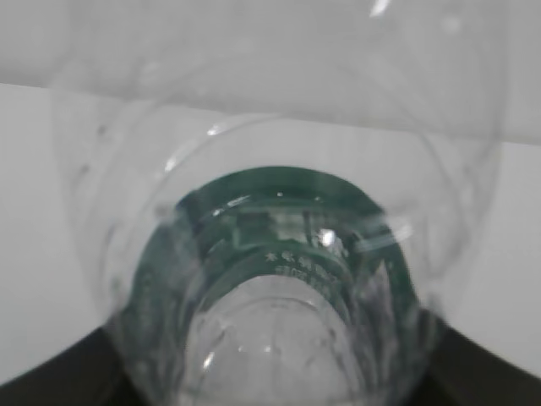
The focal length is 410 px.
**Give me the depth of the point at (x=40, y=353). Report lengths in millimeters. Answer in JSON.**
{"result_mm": 192}

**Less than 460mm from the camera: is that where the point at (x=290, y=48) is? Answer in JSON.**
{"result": true}

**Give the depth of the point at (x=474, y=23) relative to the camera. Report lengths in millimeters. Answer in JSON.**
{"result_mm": 347}

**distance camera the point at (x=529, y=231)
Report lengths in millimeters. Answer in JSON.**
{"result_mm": 300}

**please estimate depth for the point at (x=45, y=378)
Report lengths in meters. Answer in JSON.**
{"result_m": 0.065}

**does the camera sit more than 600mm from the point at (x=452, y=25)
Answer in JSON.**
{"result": false}

